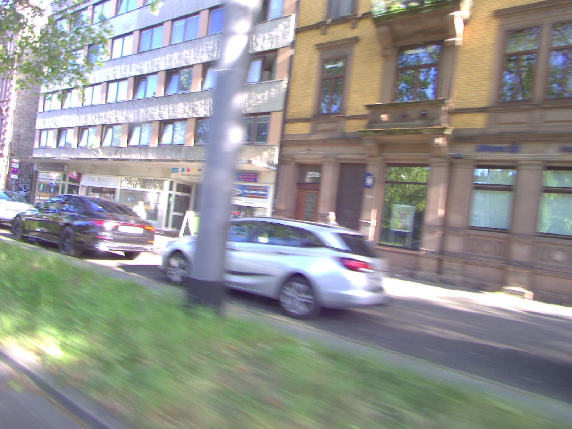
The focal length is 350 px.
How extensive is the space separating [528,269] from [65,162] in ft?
86.3

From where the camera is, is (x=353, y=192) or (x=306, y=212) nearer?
(x=353, y=192)

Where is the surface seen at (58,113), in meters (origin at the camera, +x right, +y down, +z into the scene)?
(-16.83, -7.17, 26.49)

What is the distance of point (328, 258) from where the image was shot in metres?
5.24

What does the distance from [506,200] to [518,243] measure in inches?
60.3

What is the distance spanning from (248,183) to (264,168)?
1661 mm

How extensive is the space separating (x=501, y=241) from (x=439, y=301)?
3928 mm

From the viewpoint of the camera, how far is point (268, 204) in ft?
51.1

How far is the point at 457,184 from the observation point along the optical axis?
38.0 ft

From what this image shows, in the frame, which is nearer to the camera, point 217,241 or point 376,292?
point 217,241

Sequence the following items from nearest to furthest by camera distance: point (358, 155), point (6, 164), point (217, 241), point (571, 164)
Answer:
point (217, 241), point (571, 164), point (358, 155), point (6, 164)

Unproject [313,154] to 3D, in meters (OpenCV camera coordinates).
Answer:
(1.15, -2.38, 14.67)

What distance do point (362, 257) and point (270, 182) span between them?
10.8m

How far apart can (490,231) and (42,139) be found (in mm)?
31589

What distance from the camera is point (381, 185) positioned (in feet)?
42.6

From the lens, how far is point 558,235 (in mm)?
10283

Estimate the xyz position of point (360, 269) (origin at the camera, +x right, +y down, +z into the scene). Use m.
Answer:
(1.09, 0.77, 5.13)

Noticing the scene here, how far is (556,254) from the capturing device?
33.2 feet

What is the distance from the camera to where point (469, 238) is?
1140 cm

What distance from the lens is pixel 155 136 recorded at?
2014cm

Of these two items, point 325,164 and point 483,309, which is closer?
point 483,309

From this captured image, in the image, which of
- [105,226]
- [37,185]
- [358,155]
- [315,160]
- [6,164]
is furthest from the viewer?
[6,164]

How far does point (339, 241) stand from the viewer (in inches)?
211
